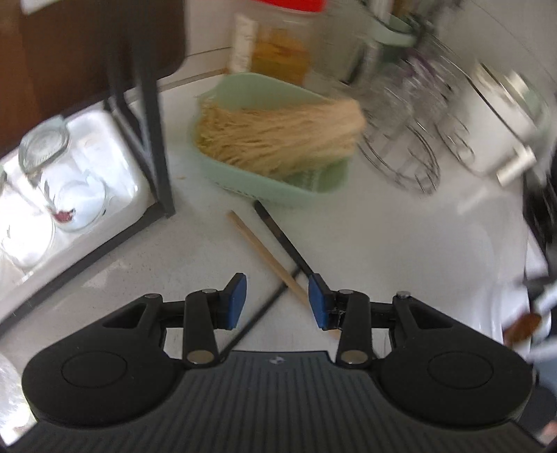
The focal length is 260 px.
The spot at pixel (67, 283) sits 165 mm from the camera.
The distance between the lens and the spot at pixel (329, 203) is 273 mm.
The distance of the dark rack leg seen at (156, 139) from the black chopstick seen at (281, 240) is about 139 mm.
The camera is separated from the dark rack leg seen at (156, 139) by 140 mm.
The camera is separated from the pale wooden chopstick seen at (264, 253) by 223 mm.
Of the spot at pixel (354, 92) and the spot at pixel (289, 204), the camera is closer to the spot at pixel (289, 204).
Between the pale wooden chopstick seen at (264, 253) and the spot at pixel (201, 343), the distance is 159 mm.
Relative to the camera, the black chopstick seen at (281, 240) sits at a depth of 235 mm.
